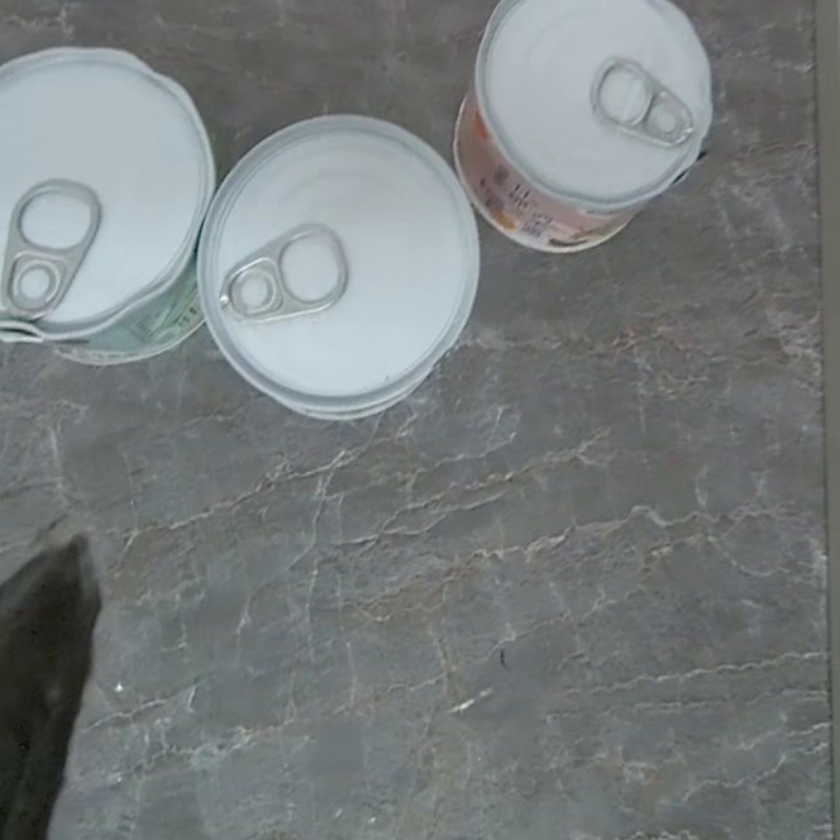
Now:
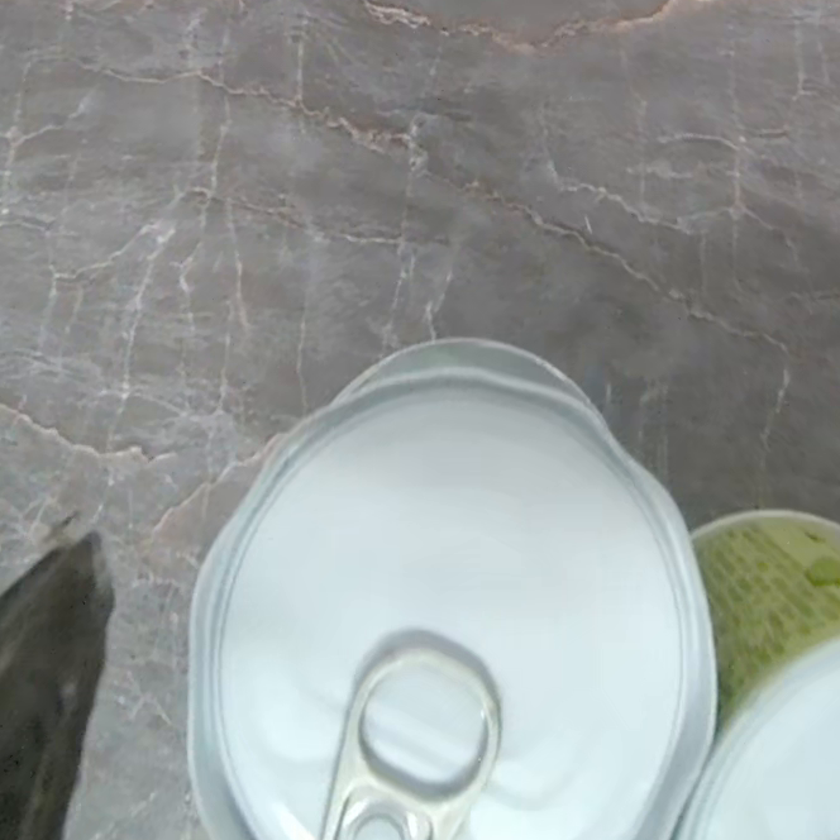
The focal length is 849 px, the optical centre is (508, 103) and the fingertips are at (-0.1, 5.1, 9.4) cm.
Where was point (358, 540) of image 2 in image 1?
[7, 148]
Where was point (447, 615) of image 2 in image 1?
[64, 170]
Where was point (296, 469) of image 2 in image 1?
out of view
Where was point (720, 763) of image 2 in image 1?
[222, 204]
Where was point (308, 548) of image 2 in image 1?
out of view
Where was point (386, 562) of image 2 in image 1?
[24, 154]
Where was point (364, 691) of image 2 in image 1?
[20, 214]
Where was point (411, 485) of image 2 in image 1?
[35, 116]
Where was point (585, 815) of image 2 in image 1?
[152, 243]
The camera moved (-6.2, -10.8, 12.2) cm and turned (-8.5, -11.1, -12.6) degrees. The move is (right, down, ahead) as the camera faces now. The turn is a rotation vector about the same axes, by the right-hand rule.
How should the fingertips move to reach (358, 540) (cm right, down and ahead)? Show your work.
Match in image 1: (7, 148)
Lens distortion: small
Without the rotation = (7, 148) rotated by (8.5, 11.1, 12.6) degrees = (218, -61)
Disparity in y = -61 - 540 = -601 px
Pixels from centre = -61 - 103 = -164 px
Depth = (focal length * move down - pixels from centre * move ahead) / disparity = (849 * (-10.8) - (-164) * 12.2) / (-601) = (-9169.2 - (-2000.8)) / (-601) = -7168.4 / (-601) = 11.9 cm
Right of the camera: about -2.1 cm
Down from the camera: about 5.7 cm
From the fingertips = (right, down, depth) - fingertips = (-2.1, 5.7, 11.9) - (-0.1, 5.1, 9.4) = (-2.0, 0.6, 2.5) cm
If I closed now, would that point be between the fingertips? no
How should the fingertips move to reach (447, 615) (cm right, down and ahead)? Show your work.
Match in image 1: (64, 170)
Lens distortion: small
Without the rotation = (64, 170) rotated by (8.5, 11.1, 12.6) degrees = (263, -30)
Disparity in y = -30 - 615 = -645 px
Pixels from centre = -30 - 103 = -133 px
Depth = (focal length * move down - pixels from centre * move ahead) / disparity = (849 * (-10.8) - (-133) * 12.2) / (-645) = (-9169.2 - (-1622.6)) / (-645) = -7546.6 / (-645) = 11.7 cm
Right of the camera: about -0.9 cm
Down from the camera: about 6.6 cm
From the fingertips = (right, down, depth) - fingertips = (-0.9, 6.6, 11.7) - (-0.1, 5.1, 9.4) = (-0.8, 1.5, 2.3) cm
If I closed now, would that point be between the fingertips? no
